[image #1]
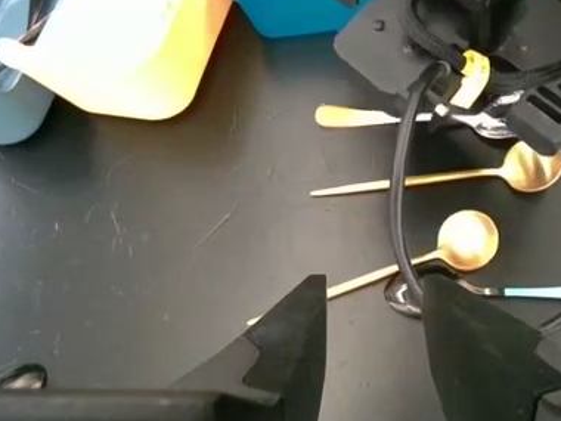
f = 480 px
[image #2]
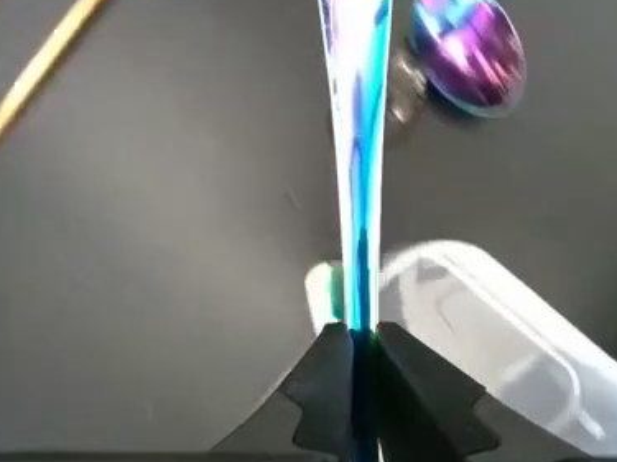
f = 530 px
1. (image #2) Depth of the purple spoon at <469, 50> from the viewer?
228mm.
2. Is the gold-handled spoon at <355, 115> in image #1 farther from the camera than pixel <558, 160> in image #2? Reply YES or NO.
YES.
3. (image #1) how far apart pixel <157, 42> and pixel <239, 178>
113mm.
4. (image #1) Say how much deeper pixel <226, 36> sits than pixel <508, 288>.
144mm.
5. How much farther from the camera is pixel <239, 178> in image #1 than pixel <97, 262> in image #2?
104mm.
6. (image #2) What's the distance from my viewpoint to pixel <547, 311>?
259mm.
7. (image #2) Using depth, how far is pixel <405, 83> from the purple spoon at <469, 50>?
35mm.
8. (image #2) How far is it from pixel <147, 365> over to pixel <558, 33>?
258mm.
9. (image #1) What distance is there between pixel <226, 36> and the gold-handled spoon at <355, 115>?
151mm.
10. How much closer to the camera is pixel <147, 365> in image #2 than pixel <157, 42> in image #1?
73mm.
